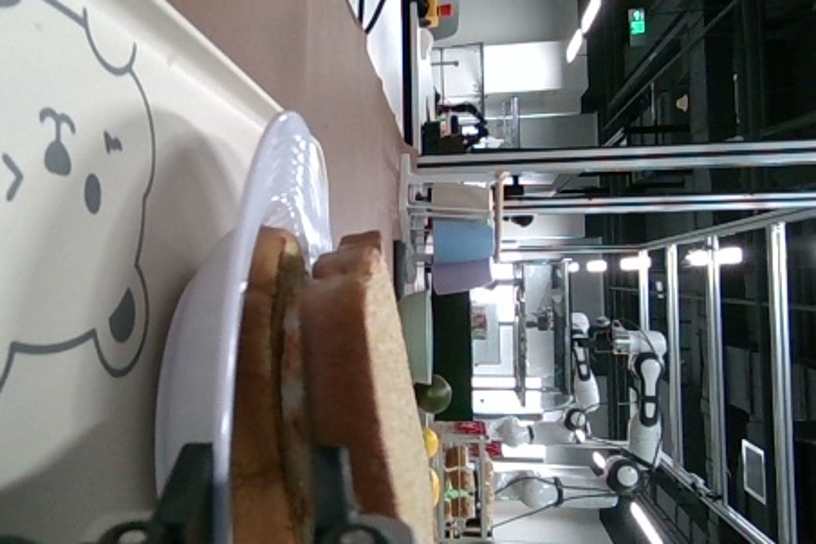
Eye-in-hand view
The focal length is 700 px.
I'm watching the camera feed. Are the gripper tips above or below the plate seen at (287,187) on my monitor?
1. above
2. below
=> 2.
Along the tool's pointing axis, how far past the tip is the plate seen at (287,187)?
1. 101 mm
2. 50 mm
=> 1.
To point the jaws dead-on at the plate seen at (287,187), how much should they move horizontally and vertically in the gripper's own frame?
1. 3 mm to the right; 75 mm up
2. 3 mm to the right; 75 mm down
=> 1.
